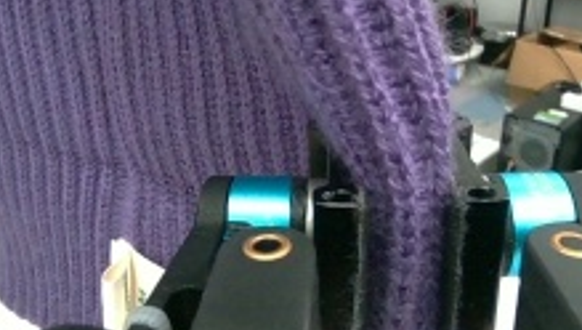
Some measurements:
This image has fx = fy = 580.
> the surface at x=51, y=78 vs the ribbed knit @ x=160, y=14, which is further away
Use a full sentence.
As for the surface at x=51, y=78 and the ribbed knit @ x=160, y=14, the farther away is the surface at x=51, y=78.
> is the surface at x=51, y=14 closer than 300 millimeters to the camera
Yes.
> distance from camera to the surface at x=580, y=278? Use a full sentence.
Seen from the camera, the surface at x=580, y=278 lies at a depth of 65 millimeters.
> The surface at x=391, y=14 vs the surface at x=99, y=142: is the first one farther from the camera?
No.
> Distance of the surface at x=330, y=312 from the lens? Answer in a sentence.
The distance from the camera to the surface at x=330, y=312 comes out to 89 millimeters.
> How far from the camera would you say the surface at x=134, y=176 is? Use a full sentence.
Measured from the camera, the surface at x=134, y=176 is 152 millimeters away.
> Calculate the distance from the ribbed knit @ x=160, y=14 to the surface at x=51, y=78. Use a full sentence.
Measured point to point, the ribbed knit @ x=160, y=14 and the surface at x=51, y=78 are 43 millimeters apart.
